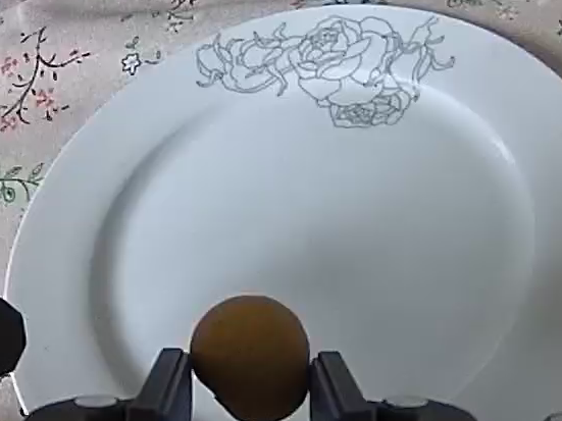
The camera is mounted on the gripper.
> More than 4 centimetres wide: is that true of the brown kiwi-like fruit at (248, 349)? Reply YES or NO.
NO
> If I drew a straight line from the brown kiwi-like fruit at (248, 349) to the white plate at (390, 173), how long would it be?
Best guess: 12.5 centimetres.
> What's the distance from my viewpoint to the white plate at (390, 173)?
Close to 25.0 centimetres.
